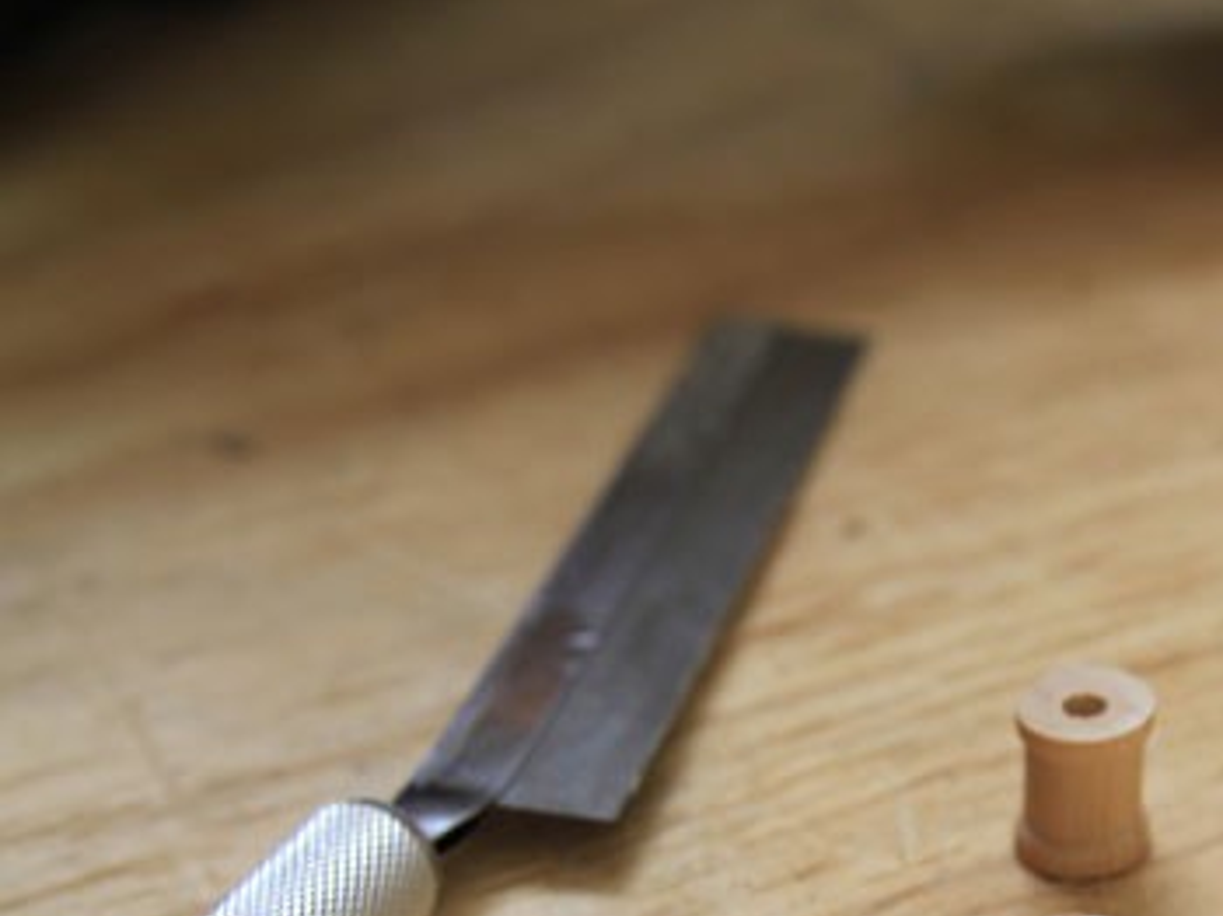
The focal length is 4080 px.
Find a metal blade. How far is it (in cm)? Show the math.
Location: (637, 589)
Endpoints: (456, 840), (812, 337)
Size in the image = sqrt((812 - 456)**2 + (840 - 337)**2) = 616 px
Real size ~ 5.8 cm
Distance = focal length * real size / size in the image = 4080 * 5.8 / 616 = 38.4 cm
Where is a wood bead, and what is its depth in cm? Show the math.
Location: (1084, 770)
Endpoints: (1077, 875), (1088, 666)
Size in the image = sqrt((1088 - 1077)**2 + (875 - 666)**2) = 209 px
Real size ~ 1.8 cm
Distance = focal length * real size / size in the image = 4080 * 1.8 / 209 = 35.1 cm
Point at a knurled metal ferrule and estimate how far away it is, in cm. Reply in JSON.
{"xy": [330, 903], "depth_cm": 33.0}
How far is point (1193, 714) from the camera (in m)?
0.368
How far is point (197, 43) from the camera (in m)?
0.504
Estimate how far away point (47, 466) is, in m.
0.410
